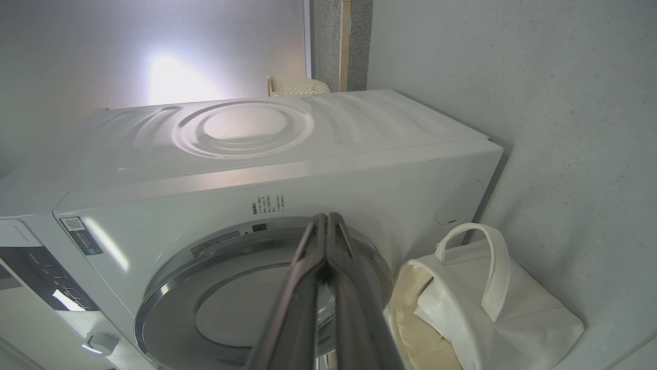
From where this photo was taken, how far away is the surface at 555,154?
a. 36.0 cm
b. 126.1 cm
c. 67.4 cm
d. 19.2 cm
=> a. 36.0 cm
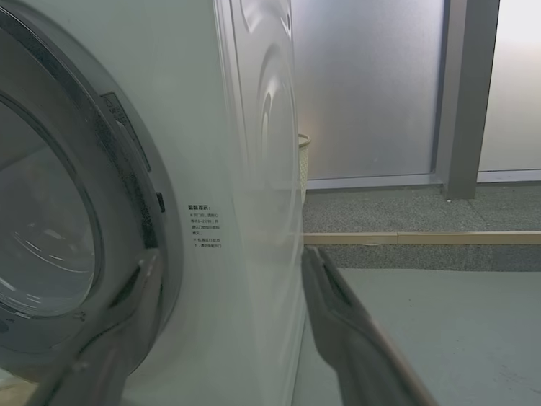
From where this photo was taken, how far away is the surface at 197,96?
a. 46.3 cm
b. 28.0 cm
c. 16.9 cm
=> b. 28.0 cm
